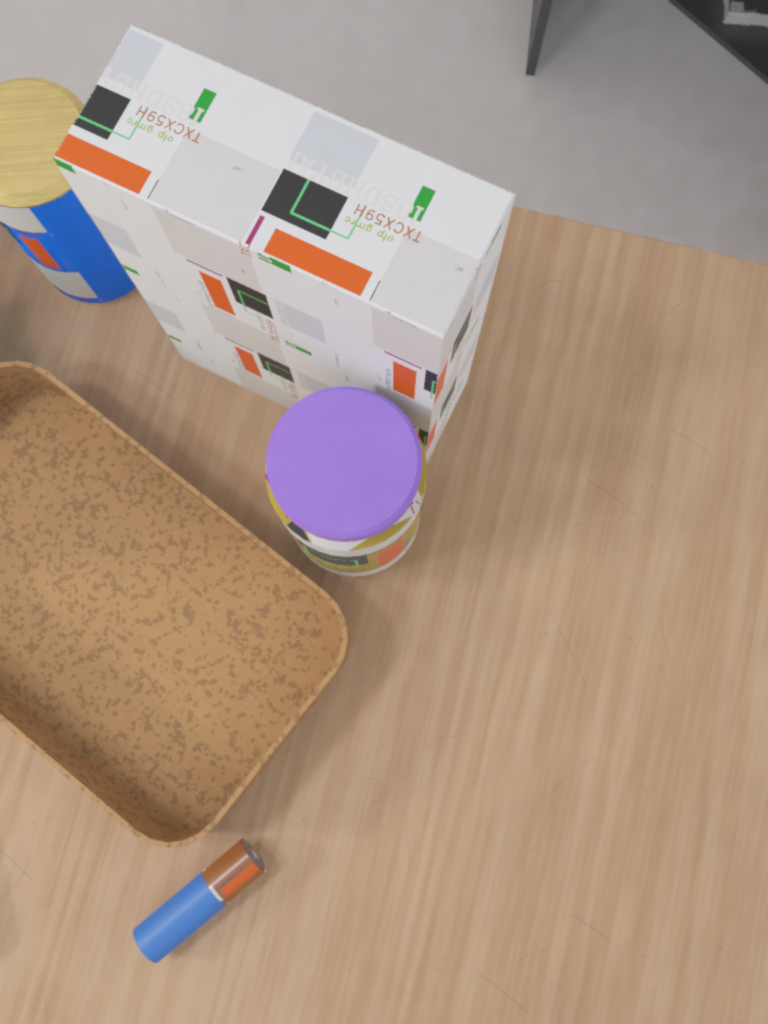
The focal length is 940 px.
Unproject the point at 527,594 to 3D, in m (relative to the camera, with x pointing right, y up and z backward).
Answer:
(0.079, -0.046, -0.517)

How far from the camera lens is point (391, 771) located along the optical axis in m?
0.502

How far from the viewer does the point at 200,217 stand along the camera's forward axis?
0.327 metres

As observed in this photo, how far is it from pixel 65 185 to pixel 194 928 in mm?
367

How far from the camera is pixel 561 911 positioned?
19.25 inches

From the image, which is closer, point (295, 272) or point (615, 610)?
point (295, 272)

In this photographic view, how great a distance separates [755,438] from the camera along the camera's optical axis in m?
0.532

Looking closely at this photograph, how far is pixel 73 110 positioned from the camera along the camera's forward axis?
17.15 inches

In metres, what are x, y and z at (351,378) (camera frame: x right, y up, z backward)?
(-0.014, 0.060, -0.418)

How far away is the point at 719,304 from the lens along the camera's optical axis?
546 millimetres

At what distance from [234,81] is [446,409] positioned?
0.653 ft

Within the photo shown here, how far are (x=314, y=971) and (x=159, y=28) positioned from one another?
1.407 meters

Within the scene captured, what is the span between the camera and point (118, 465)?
1.727 ft

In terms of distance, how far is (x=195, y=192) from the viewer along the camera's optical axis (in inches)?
12.93

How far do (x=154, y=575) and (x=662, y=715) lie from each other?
0.287m

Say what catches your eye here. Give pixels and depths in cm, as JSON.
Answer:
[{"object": "box", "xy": [286, 233], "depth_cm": 32.5}, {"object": "can", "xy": [48, 195], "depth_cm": 43.1}]

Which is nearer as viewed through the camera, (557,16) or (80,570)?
(80,570)

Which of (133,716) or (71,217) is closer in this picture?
(71,217)
